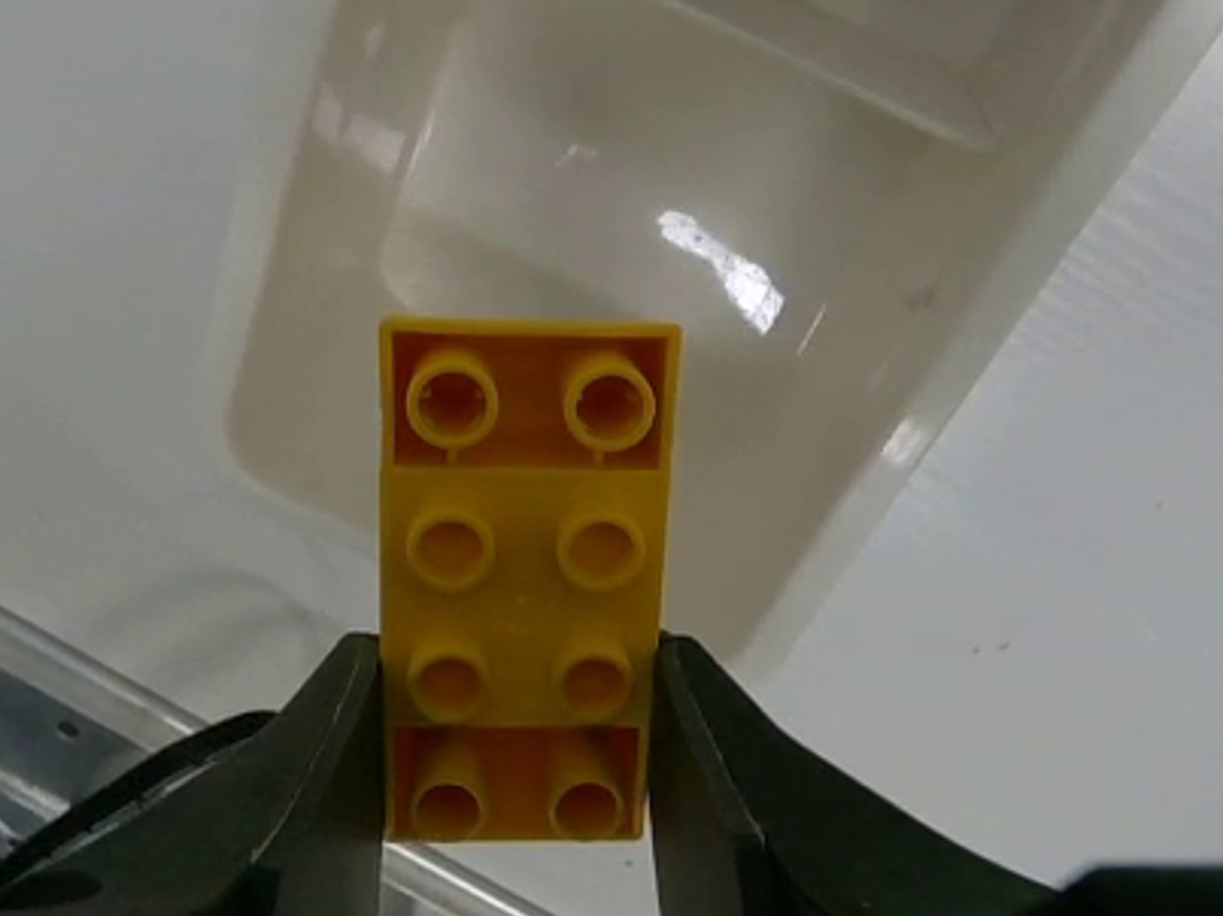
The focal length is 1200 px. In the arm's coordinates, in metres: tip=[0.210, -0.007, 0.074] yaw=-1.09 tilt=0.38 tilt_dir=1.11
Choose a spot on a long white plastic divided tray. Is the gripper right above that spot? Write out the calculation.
Long white plastic divided tray: at (826, 138)
Where the gripper would land: (518, 658)
Error right in the picture ≈ 0.031 m
Error up in the picture ≈ 0.044 m
Picture right, in the arm's axes = (cos(yaw), sin(yaw)) = (cos(-1.09), sin(-1.09)) = (0.462, -0.887)
Picture up, in the arm's axes = (-sin(yaw), cos(yaw)) = (0.887, 0.462)
Move = error right · picture right + error up · picture up = 0.031 · (0.462, -0.887) + 0.044 · (0.887, 0.462) = (0.053, -0.007) m
New position = tip + move = (0.210, -0.007) + (0.053, -0.007) = (0.263, -0.014) m
Distance to move = √(0.053² + (-0.007)²) = 0.053 m
Lined up (within 0.02 m)? 0.053 ≥ 0.02, so no
